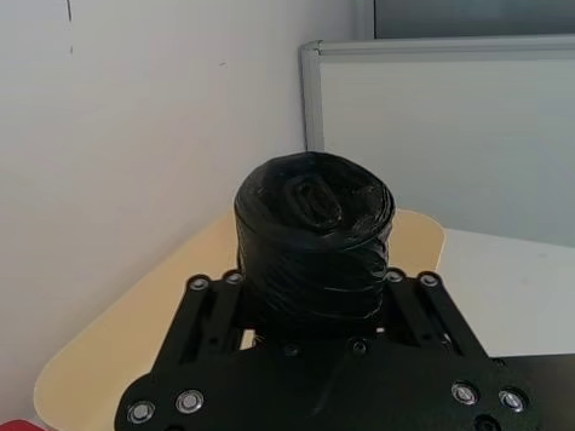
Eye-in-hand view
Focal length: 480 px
Question: Need to know the nearer one: the spot at (103, 337) or the spot at (516, 247).
A) the spot at (516, 247)
B) the spot at (103, 337)
Answer: B

Question: Need to know the nearer one: the spot at (338, 64) or the spot at (157, 58).
A) the spot at (338, 64)
B) the spot at (157, 58)
Answer: B

Question: Need to know the nearer one: the spot at (426, 200) or the spot at (49, 116).
A) the spot at (426, 200)
B) the spot at (49, 116)
Answer: B

Question: How far does the spot at (430, 243) lie from the point of view of this shot?
A) 51.5 centimetres
B) 107.8 centimetres
Answer: A

Question: What distance separates the spot at (516, 247) from the spot at (426, 200)?
A) 7.2 centimetres
B) 15.6 centimetres
Answer: B

